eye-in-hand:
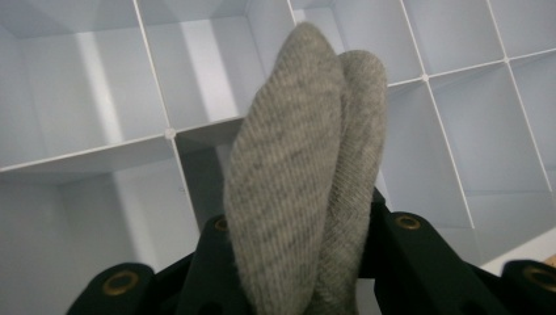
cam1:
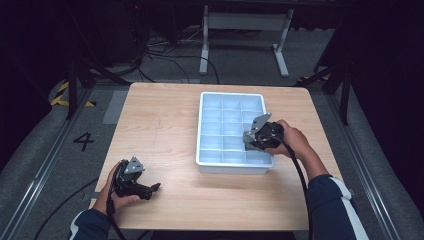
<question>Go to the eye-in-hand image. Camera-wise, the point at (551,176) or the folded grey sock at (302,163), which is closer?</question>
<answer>folded grey sock at (302,163)</answer>
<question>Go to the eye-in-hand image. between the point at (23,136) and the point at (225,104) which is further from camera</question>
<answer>point at (225,104)</answer>
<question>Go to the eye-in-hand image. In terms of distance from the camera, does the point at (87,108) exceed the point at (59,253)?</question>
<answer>Yes</answer>
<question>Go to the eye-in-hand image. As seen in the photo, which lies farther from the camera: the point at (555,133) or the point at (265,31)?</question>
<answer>point at (555,133)</answer>
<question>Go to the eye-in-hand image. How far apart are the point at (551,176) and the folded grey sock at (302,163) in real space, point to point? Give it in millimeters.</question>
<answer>203</answer>
